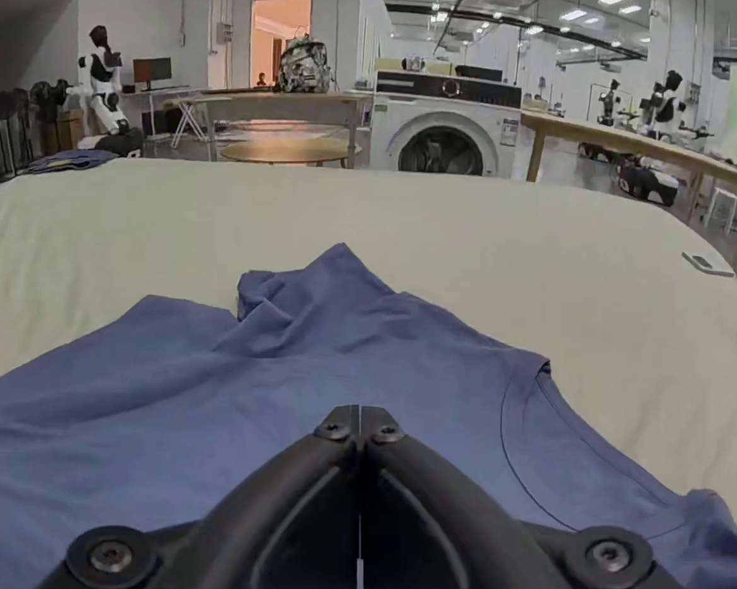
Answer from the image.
Question: Estimate the distance between the camera and the point at (193, 436). [millimeters] Leave out the unit.
Answer: 233

Question: How far away from the viewer does the point at (157, 86) sit in millimeters? Leave out the unit.
Answer: 4248

Question: Next: the point at (461, 287) or the point at (150, 397), which is closer to the camera?
Answer: point at (150, 397)

Question: I'd like the distance from the camera to the point at (546, 301). [millimeters] Leave out the unit.
Answer: 408

Question: How far is the point at (461, 287) to the point at (150, 397) in millimeters? Leave out the unit.
Answer: 349

Question: Let me know the depth of the point at (176, 256). [millimeters] Leave out the unit.
Answer: 441

